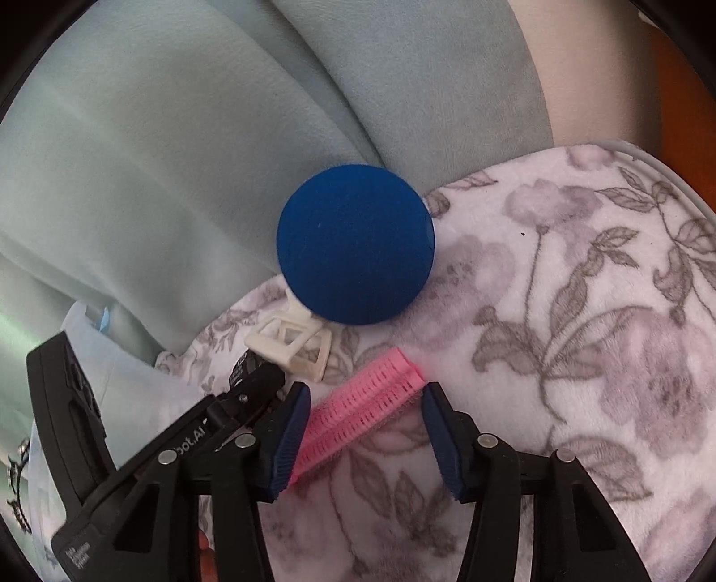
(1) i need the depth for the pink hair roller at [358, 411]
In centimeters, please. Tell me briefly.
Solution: Looks like 11.0 centimetres.
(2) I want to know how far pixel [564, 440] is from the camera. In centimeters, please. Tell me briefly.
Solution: Depth: 6.9 centimetres.
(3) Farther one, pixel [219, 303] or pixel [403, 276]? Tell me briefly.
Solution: Pixel [219, 303] sits farther back.
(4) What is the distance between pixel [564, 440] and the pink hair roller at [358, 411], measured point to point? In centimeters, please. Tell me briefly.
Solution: roughly 8.3 centimetres
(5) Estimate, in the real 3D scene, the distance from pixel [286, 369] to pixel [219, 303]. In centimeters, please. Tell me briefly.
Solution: Just about 15.4 centimetres.
